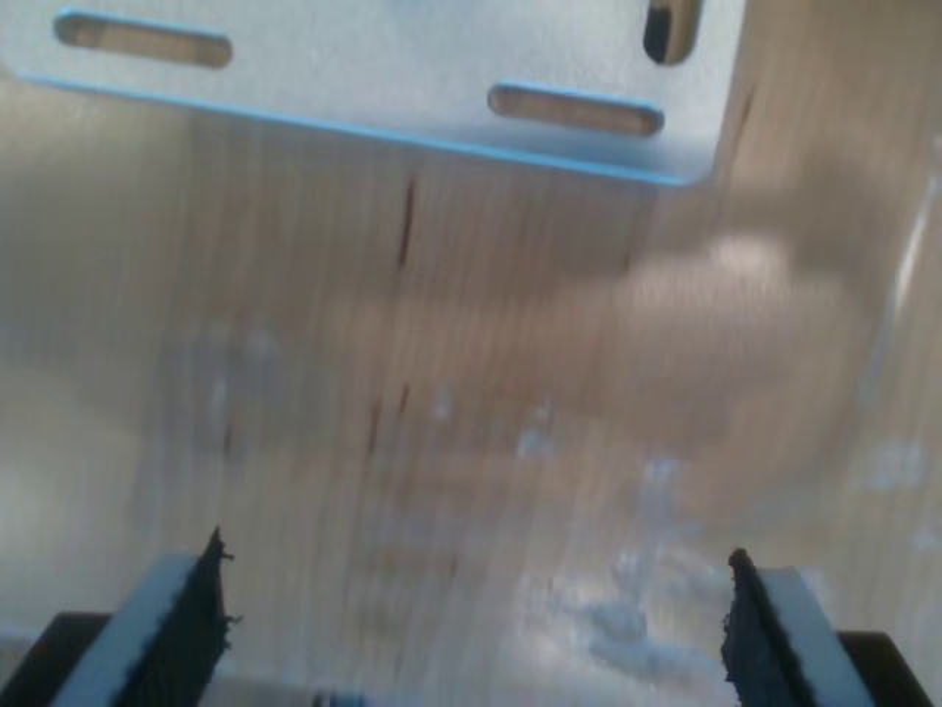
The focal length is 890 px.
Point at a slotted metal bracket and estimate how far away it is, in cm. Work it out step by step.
Location: (370, 75)
Edge pixels: (96, 92), (727, 92)
Span in the image = 727 - 96 = 631 px
Real span ≈ 11.2 cm
Distance = focal length × real span / span in the image = 890 × 11.2 / 631 = 15.8 cm
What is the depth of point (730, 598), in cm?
17.8
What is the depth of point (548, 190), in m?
0.165
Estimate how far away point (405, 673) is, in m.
0.181
